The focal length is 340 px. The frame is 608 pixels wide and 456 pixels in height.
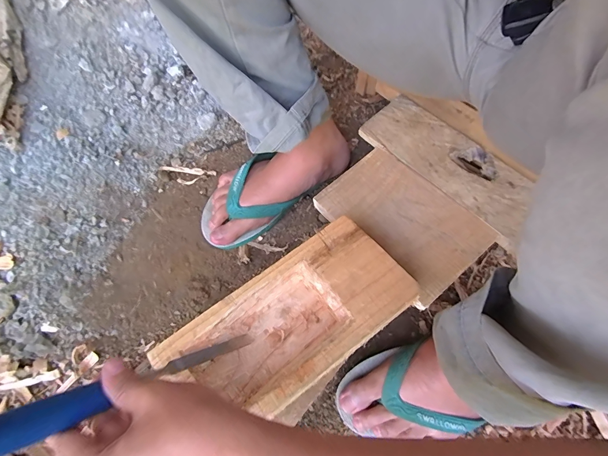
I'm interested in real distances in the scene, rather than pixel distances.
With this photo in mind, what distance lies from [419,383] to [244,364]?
186mm

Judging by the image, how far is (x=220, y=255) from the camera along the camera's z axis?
0.49 m

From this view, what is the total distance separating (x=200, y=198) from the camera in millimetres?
521

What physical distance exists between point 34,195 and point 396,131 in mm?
522

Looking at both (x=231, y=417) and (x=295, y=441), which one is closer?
(x=295, y=441)

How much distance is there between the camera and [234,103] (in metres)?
0.39

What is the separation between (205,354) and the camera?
327mm

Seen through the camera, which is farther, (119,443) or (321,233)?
(321,233)

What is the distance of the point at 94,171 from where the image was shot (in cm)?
50.5

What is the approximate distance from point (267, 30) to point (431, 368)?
38.6 centimetres

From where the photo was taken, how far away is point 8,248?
1.489 feet

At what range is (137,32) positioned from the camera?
575 mm

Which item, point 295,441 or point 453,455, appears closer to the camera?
point 453,455

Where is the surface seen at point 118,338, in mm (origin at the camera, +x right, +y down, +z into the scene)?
(-235, 140, 431)

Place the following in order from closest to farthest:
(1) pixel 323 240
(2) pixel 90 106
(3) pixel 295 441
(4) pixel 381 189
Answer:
(3) pixel 295 441, (1) pixel 323 240, (4) pixel 381 189, (2) pixel 90 106

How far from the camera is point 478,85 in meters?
0.34

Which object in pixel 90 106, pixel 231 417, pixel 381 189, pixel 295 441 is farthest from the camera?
pixel 90 106

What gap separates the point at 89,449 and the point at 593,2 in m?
0.32

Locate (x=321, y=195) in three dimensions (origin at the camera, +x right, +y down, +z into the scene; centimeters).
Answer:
(2.3, -4.3, 44.7)

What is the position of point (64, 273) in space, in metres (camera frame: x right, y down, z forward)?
(-0.315, 0.061, 0.449)

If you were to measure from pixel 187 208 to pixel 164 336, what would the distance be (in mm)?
186

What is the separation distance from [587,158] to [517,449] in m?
0.14

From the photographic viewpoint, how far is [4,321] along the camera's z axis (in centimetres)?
42.3
